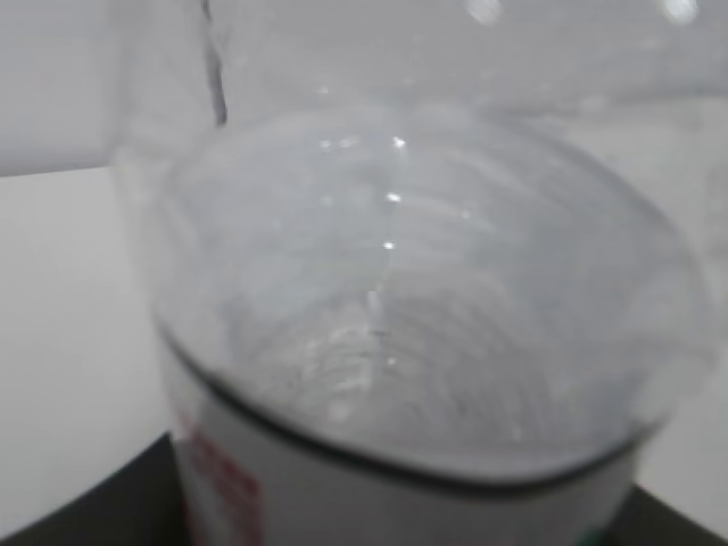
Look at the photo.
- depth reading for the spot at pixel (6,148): 34 cm.
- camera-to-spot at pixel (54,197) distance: 32 cm.
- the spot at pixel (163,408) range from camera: 22 cm.
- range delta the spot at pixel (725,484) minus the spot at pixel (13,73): -12 cm.
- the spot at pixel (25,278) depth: 27 cm.
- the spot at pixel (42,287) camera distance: 27 cm.
